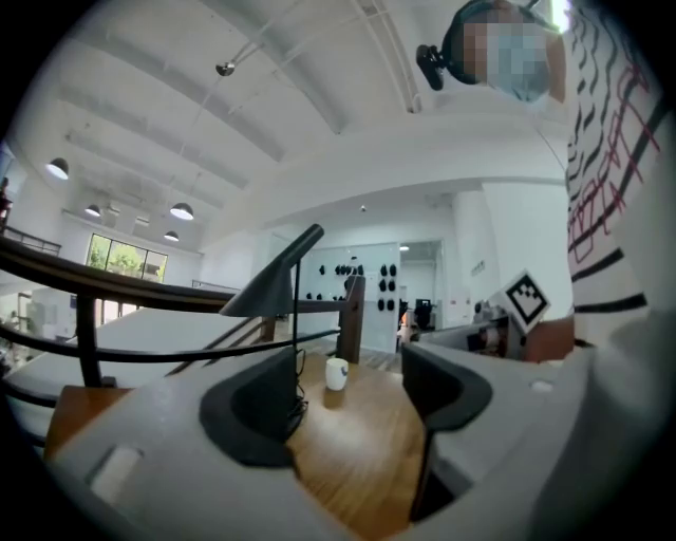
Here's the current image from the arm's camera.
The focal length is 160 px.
distance camera to the cup at x=335, y=372 (m) = 0.51
pixel x=389, y=179 camera depth (m) = 1.57
estimated depth of pixel x=336, y=145 (m) = 2.17
camera-to-pixel x=358, y=167 distance (m) = 1.82
camera range to pixel x=322, y=378 (m) = 0.59
pixel x=368, y=230 z-depth (m) = 3.89
viewer distance to pixel x=260, y=210 (m) = 2.80
pixel x=389, y=179 ↔ the cup at x=335, y=372 distance (m) = 1.79
